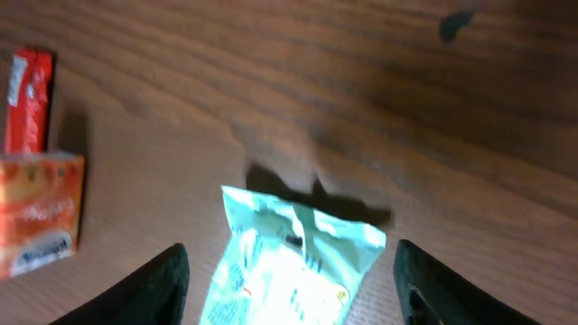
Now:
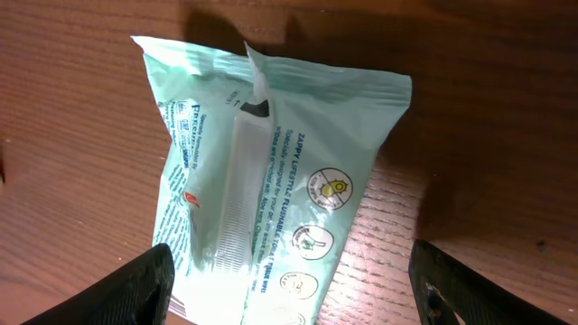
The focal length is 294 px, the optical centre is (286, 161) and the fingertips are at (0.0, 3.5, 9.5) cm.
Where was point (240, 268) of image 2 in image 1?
out of view
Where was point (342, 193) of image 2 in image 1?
[343, 298]
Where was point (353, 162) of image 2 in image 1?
[350, 280]
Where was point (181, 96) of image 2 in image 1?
[247, 225]
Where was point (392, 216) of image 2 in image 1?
[373, 311]
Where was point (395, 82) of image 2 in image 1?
[377, 234]
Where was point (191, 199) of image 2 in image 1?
[247, 292]
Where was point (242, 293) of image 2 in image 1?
out of view
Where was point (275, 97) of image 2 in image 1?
[306, 233]
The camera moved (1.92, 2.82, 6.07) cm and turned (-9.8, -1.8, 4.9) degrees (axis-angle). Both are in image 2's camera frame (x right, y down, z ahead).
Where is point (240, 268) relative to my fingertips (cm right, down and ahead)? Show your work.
Same point in image 1: out of view, so can't triangulate
Estimated depth ≈ 9.4 cm
Right of the camera = (x − centre x) × depth / focal length = (240 − 286) × 9.4 / 294 = -1.5 cm
Down from the camera = (y − centre y) × depth / focal length = (268 − 161) × 9.4 / 294 = 3.4 cm
From the fingertips = (right, down, depth) − fingertips = (-1.5, 3.4, 9.4) − (0.0, 3.5, 9.5) = (-1.5, -0.1, -0.1) cm
Between the fingers? yes
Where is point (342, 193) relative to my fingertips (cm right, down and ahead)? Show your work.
Same point in image 1: (343, 298)
Lens distortion: small
With the camera's turn undone = (343, 298) rotated by (9.8, 1.8, -4.9) degrees = (358, 236)
Shift in y = 236 − 193 = 43 px
Pixels from centre = 236 − 161 = 75 px
Depth = (focal length × move down − pixels from centre × move ahead) / shift = (294 × 2.82 − 75 × 6.07) / 43 = (829.08 − 455.25) / 43 = 373.83 / 43 = 8.7 cm
Right of the camera = (x − centre x) × depth / focal length = (342 − 286) × 8.7 / 294 = 1.7 cm
Down from the camera = (y − centre y) × depth / focal length = (193 − 161) × 8.7 / 294 = 0.9 cm
From the fingertips = (right, down, depth) − fingertips = (1.7, 0.9, 8.7) − (0.0, 3.5, 9.5) = (1.7, -2.6, -0.8) cm
Between the fingers? no
